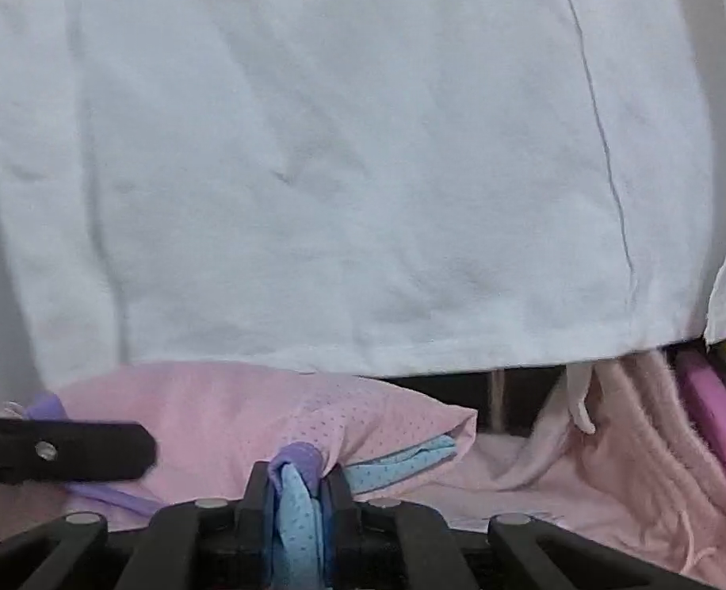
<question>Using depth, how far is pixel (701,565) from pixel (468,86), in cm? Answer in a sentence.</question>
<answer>Between pixel (701,565) and pixel (468,86), the distance is 40.9 cm.</answer>
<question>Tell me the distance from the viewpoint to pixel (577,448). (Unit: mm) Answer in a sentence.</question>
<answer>The camera is separated from pixel (577,448) by 514 mm.</answer>
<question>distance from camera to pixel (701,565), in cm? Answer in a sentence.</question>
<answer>The range from the camera to pixel (701,565) is 36.6 cm.</answer>
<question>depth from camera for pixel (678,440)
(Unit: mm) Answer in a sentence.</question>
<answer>The camera is separated from pixel (678,440) by 391 mm.</answer>
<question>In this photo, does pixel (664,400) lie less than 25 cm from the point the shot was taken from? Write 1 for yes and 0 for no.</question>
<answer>0</answer>
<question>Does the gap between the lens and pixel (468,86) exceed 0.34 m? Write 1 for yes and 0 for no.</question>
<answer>1</answer>
